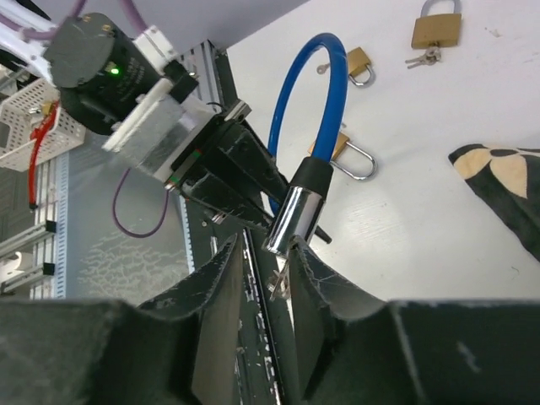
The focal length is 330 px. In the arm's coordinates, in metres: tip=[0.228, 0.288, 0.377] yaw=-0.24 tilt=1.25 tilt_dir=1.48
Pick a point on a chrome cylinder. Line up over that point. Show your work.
Chrome cylinder: pixel (297, 218)
Where the gripper would land: (372, 291)
Error right in the picture ~ 0.006 m, after correcting for the viewing angle (in raw pixels, the point is left of the landing spot)
Error up in the picture ~ 0.017 m
Picture right, in the arm's axes = (cos(yaw), sin(yaw)) = (cos(-0.24), sin(-0.24)) = (0.971, -0.238)
Picture up, in the arm's axes = (-sin(yaw), cos(yaw)) = (0.238, 0.971)
Move = error right * picture right + error up * picture up = 0.006 * (0.971, -0.238) + 0.017 * (0.238, 0.971) = (0.010, 0.015) m
Target = tip + move = (0.228, 0.288) + (0.010, 0.015) = (0.238, 0.303) m
Distance to move = sqrt(0.010**2 + 0.015**2) = 0.018 m
Lined up before moving (within 0.02 m)? 0.018 < 0.02, so yes
